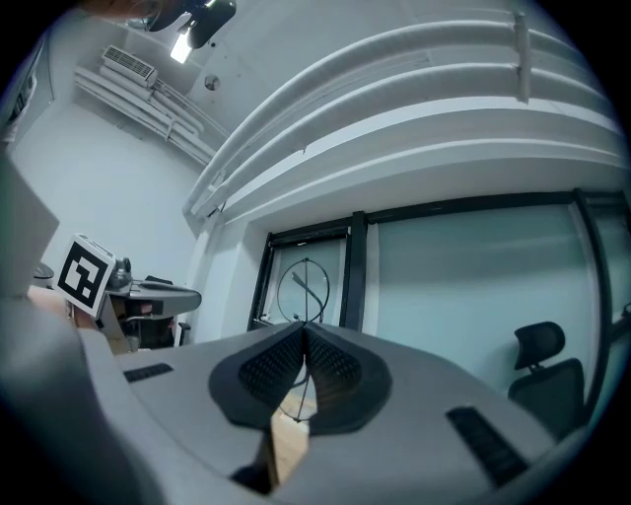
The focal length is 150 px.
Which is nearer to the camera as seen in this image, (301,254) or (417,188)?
(417,188)

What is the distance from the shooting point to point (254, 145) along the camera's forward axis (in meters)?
1.876

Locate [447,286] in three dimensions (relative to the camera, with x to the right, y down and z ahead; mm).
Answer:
(720, 180, 609)

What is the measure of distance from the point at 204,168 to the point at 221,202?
1.227m

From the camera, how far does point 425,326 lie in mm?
611

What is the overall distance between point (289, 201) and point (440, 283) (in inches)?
42.74

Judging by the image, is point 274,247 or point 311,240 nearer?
point 311,240

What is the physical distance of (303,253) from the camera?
1.285 meters

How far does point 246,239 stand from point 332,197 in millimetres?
867

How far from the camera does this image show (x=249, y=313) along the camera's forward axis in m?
1.259

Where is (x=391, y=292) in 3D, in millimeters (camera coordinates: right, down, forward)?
(471, 232, 779)

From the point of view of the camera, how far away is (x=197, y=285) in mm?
1450

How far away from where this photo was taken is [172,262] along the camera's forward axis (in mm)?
1474

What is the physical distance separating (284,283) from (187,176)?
2.117 m

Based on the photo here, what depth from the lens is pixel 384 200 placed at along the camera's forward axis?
0.825m

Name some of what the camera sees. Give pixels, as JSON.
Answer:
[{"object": "glasses", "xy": [305, 287]}]

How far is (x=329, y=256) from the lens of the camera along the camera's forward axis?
43.76 inches
